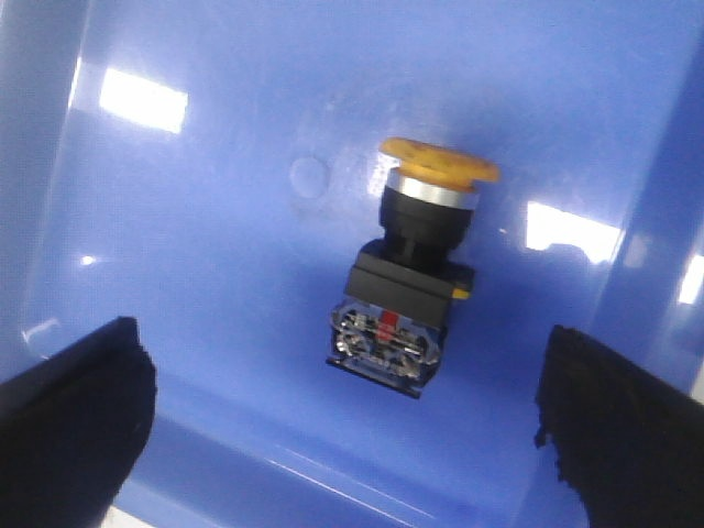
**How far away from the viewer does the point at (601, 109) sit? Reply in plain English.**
17.8 cm, roughly.

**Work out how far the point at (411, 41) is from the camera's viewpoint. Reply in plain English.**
It's 19.3 cm away.

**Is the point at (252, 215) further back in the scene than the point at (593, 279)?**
yep

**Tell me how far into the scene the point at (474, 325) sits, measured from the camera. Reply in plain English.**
Roughly 19.5 cm from the viewpoint.

